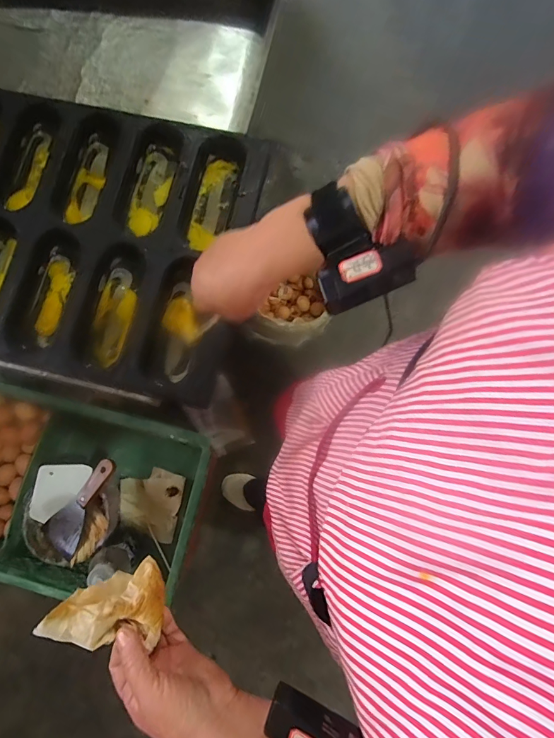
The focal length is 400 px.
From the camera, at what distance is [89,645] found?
12.69 inches

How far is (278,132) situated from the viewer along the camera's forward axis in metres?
1.486

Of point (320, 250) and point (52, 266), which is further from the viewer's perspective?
point (52, 266)

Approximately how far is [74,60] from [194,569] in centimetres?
121.5

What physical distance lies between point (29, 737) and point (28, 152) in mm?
1540

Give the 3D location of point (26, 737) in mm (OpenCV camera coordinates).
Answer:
(-741, 1093, 1011)

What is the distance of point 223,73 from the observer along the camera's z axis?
0.676m

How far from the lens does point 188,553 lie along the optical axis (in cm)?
112.1

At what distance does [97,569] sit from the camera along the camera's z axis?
58.1 cm

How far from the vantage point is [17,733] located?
1010 millimetres

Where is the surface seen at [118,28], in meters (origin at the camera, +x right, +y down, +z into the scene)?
(-0.278, -0.580, 0.668)

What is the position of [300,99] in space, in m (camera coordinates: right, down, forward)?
(0.078, -1.228, 1.924)

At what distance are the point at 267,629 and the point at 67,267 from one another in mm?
1110

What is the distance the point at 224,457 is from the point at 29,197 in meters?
0.892

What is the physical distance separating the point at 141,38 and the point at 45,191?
345 mm

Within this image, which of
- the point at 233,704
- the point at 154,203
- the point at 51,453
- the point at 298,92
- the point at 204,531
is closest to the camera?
the point at 233,704

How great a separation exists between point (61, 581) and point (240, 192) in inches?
28.34

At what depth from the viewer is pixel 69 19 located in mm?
668

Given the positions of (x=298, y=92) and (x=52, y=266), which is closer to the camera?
(x=52, y=266)

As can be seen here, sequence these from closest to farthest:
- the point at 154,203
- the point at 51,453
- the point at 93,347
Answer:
the point at 93,347, the point at 154,203, the point at 51,453

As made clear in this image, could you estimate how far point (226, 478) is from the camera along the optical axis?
1164 millimetres

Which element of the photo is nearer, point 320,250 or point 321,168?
point 320,250

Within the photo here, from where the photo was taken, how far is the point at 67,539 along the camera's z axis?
70.6cm
